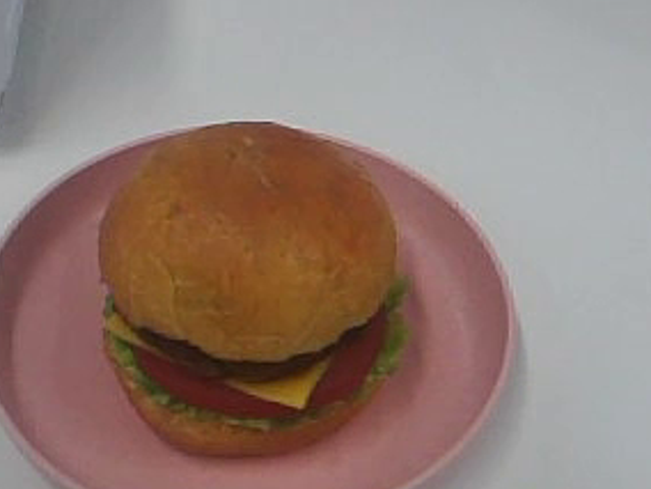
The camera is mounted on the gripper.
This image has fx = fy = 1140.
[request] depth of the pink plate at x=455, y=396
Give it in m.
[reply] Roughly 0.437 metres
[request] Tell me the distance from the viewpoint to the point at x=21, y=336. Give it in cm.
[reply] Roughly 44.4 centimetres
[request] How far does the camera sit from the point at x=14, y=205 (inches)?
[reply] Roughly 20.2 inches
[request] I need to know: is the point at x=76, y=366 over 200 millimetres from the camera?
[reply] Yes
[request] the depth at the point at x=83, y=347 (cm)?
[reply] Roughly 44.7 centimetres
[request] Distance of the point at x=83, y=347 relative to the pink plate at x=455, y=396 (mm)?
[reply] Roughly 146 millimetres
